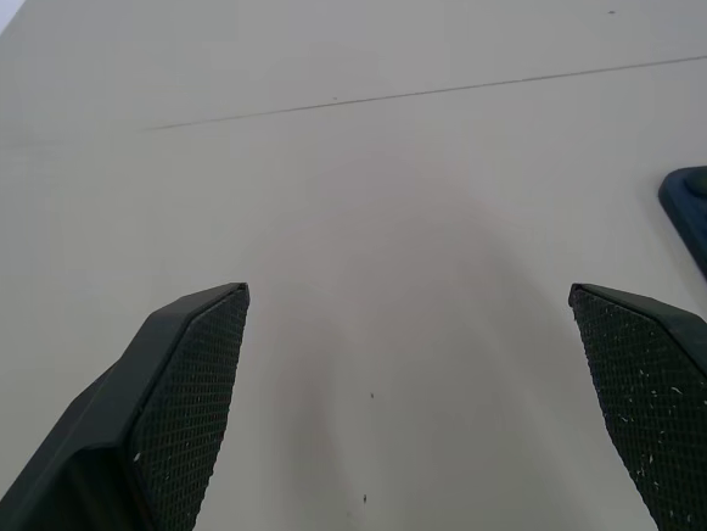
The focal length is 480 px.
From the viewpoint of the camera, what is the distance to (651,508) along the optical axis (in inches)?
2.83

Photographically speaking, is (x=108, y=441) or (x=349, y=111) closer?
(x=108, y=441)

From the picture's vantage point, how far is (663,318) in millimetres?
71

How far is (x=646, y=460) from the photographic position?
0.241 ft

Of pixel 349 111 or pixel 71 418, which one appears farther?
pixel 349 111

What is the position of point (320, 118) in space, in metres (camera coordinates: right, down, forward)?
(-0.016, -0.074, 0.239)

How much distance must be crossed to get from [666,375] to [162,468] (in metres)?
0.07

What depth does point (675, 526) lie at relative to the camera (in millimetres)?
66

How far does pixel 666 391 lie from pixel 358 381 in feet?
0.30

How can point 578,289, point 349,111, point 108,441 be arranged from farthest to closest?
point 349,111 > point 578,289 > point 108,441

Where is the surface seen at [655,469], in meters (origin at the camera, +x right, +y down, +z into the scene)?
(0.046, 0.031, 0.071)

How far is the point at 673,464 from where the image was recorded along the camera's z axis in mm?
67

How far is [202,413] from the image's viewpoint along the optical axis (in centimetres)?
7.7

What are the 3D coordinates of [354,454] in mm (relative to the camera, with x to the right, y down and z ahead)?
(0, 53, 134)

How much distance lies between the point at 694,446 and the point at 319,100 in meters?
0.23

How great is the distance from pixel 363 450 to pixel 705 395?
0.302ft

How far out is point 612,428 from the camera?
84 millimetres

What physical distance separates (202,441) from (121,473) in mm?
20

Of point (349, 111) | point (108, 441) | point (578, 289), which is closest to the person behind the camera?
point (108, 441)

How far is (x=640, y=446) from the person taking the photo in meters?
0.07

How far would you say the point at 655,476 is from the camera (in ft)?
0.23

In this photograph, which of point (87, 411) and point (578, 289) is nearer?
point (87, 411)
